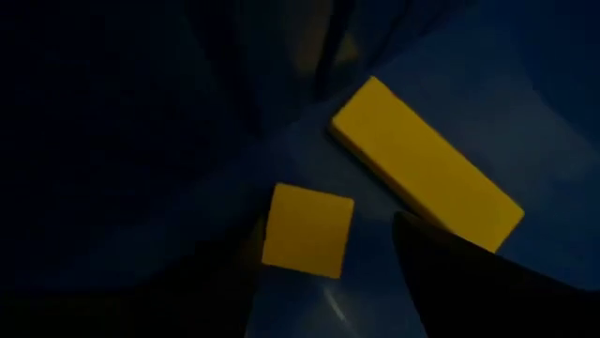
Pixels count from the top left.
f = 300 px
> In the camera view, is neither 'the gripper is right of the long yellow block seen at (427,163)' nor 'the long yellow block seen at (427,163) is left of the gripper' false?
(a) yes
(b) no
b
> If the long yellow block seen at (427,163) tows the small square yellow block seen at (307,230) behind it, which way is the pair heading in the image, right or left?
(a) left
(b) right
b
> Does a band rising from the image's bottom edge touch the long yellow block seen at (427,163) before it touches the small square yellow block seen at (307,230)?
(a) no
(b) yes
a
